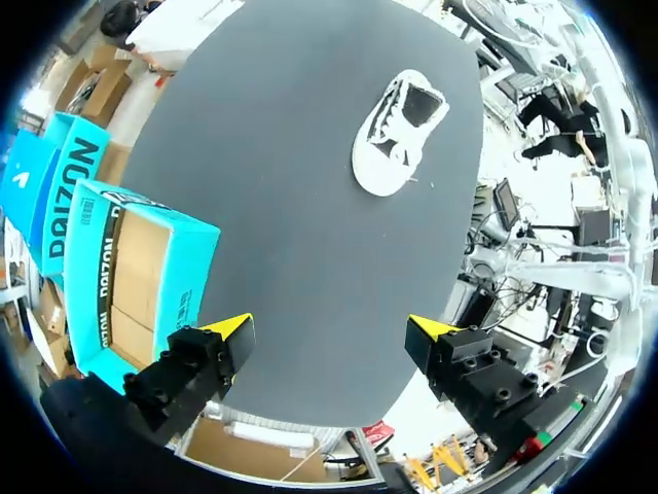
which is deeper the shoe at <398, 133> or pixel <195, 237> the shoe at <398, 133>
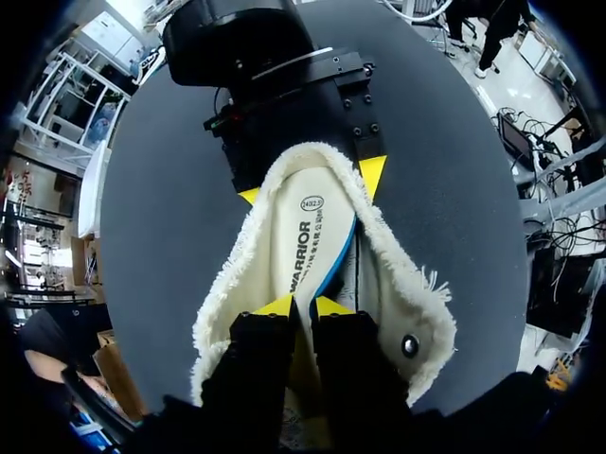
which is deeper pixel <383, 119> or the insole at <308, 246> pixel <383, 119>
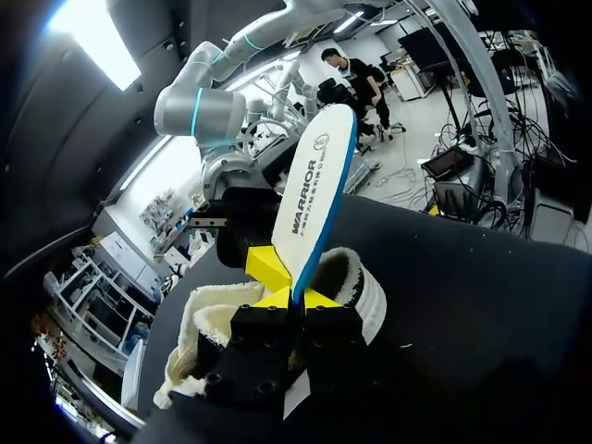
which is deeper pixel <294, 233> or pixel <230, 236> pixel <230, 236>
